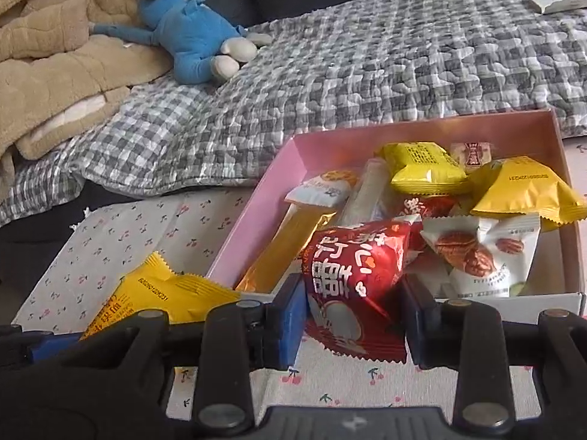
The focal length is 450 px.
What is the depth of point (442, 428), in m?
0.053
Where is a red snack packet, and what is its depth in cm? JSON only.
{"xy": [351, 267], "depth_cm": 13.3}
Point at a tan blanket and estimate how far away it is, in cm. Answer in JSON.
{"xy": [14, 38], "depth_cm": 70.8}
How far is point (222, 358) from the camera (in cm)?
7.2
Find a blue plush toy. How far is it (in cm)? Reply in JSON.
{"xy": [201, 40], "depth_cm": 75.9}
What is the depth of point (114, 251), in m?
0.473
